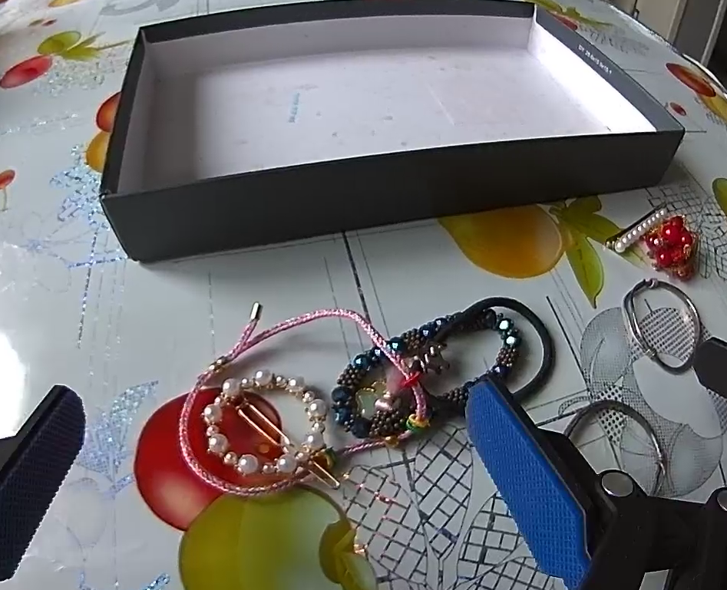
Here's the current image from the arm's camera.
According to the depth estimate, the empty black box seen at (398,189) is 19 cm from the camera.
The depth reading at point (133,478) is 13 cm.
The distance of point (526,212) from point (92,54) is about 34 cm.
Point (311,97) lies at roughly 26 cm from the camera.
